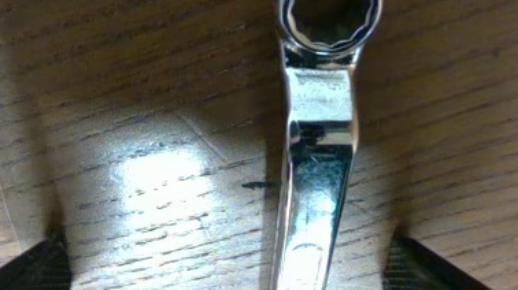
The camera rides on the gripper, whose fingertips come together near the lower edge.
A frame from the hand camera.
Tell me the end-effector-frame translation to the silver wrench @ (319, 41). Tell me briefly.

Looks like 16 mm right, 52 mm up and 1 mm back.

